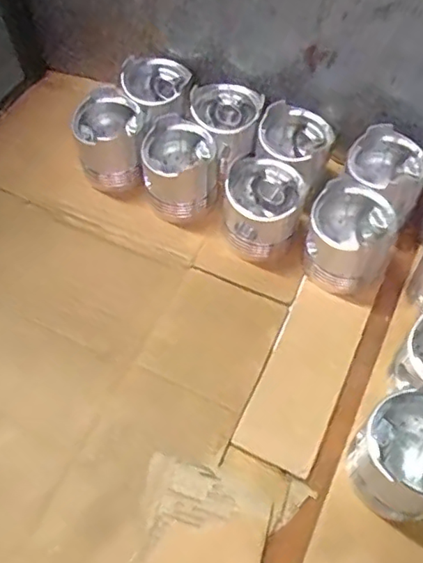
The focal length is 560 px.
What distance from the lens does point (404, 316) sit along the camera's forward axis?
0.598m

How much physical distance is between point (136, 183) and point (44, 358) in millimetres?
243

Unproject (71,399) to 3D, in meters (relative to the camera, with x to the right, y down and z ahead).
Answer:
(-0.137, 0.115, 0.544)

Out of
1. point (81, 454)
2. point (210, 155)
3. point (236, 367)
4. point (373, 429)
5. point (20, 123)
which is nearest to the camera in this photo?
point (373, 429)

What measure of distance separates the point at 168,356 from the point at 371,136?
1.087ft

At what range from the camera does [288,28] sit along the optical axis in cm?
60.5

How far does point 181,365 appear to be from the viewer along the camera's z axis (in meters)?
0.571

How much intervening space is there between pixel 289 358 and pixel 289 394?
3.9 cm

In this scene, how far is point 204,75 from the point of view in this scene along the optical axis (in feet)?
2.279

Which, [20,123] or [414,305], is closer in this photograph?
[414,305]

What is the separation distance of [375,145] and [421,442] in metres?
0.321

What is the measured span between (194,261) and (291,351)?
0.487ft

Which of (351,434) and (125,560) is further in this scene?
(351,434)

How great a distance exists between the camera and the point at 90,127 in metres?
0.649

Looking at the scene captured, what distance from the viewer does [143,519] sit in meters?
0.482

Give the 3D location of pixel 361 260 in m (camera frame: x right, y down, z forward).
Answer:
(0.155, -0.022, 0.585)

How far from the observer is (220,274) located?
0.628 metres

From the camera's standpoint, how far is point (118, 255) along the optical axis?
635mm

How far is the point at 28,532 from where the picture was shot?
0.471 metres

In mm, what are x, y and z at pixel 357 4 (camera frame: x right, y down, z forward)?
(144, -273, 542)

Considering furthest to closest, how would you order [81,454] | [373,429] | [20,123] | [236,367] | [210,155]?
[20,123], [210,155], [236,367], [81,454], [373,429]

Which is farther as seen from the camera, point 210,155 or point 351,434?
point 210,155

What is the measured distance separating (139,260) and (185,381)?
152mm
